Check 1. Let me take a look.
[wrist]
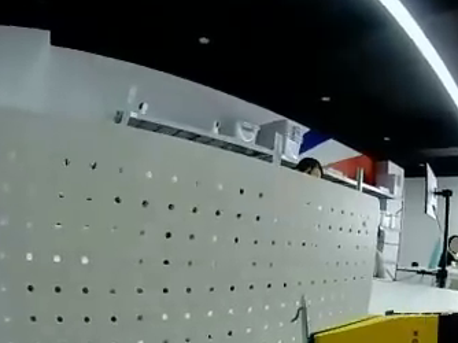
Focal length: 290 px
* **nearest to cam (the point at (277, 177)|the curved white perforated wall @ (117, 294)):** curved white perforated wall @ (117, 294)
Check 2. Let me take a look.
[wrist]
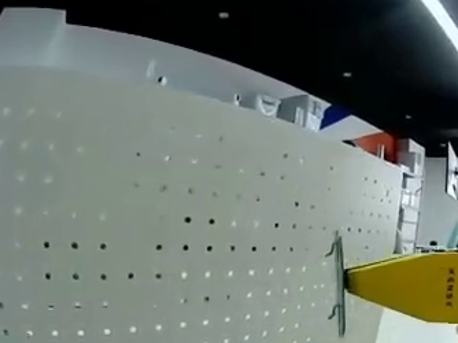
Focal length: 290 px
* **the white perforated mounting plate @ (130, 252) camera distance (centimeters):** 23.5
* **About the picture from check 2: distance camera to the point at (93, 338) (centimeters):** 21.0
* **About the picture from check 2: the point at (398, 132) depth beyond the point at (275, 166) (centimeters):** 403.4
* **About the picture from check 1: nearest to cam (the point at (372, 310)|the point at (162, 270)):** point at (162, 270)
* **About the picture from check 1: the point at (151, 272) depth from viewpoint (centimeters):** 24.6
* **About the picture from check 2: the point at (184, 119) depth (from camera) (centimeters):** 26.2
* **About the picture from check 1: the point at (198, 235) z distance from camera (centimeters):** 27.5
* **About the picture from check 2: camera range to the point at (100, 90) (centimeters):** 22.6
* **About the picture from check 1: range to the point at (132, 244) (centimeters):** 24.1
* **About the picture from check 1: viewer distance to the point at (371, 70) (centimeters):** 268.0
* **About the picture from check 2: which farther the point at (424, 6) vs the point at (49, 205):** point at (424, 6)
